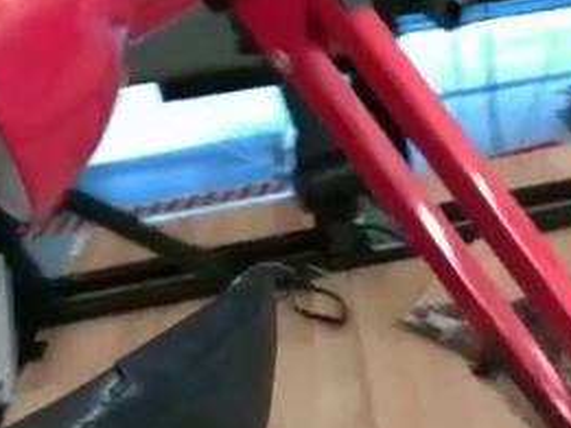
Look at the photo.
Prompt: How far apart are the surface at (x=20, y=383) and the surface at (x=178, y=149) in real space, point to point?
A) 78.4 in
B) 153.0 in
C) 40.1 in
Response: A)

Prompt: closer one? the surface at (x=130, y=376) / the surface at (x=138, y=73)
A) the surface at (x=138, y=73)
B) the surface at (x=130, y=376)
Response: B)

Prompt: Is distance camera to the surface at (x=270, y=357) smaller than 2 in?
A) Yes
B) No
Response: B)

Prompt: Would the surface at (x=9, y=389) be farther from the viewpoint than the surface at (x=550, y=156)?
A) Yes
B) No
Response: B)

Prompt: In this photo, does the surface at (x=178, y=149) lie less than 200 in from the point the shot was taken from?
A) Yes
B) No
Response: A)

